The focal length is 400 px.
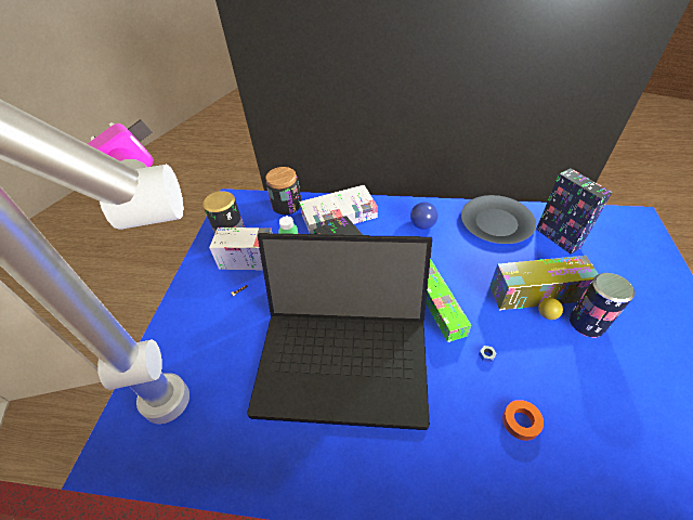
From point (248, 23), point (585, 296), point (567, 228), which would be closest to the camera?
point (585, 296)

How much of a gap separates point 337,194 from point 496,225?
40.4 centimetres

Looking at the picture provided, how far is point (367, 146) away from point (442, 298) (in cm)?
71.2

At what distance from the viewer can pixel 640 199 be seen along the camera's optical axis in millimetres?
2314

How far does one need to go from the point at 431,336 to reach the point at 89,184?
617mm

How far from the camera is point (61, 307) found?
46.2 centimetres

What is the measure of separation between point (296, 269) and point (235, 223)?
0.930 ft

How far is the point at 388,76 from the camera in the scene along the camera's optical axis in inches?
45.14

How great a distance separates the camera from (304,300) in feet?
2.588

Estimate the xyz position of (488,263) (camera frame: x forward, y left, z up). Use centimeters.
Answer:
(90.0, -32.2, -0.9)

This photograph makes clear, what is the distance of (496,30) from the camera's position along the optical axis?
1026 millimetres

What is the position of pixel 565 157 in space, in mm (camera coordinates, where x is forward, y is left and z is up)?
(1265, -697, 325)

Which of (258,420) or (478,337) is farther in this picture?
(478,337)

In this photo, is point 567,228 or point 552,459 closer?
point 552,459

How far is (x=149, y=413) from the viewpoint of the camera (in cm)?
67.2

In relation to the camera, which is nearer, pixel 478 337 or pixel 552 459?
pixel 552 459

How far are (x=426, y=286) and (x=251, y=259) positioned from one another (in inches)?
15.52

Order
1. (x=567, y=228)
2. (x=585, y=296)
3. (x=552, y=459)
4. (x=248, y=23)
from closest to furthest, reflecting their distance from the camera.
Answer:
1. (x=552, y=459)
2. (x=585, y=296)
3. (x=567, y=228)
4. (x=248, y=23)

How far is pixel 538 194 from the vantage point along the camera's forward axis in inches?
54.40

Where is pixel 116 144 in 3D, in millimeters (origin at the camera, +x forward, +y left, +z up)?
(535, 310, 155)

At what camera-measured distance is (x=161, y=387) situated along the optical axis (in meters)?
0.658

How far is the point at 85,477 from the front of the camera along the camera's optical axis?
2.109ft

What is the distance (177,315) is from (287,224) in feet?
0.998
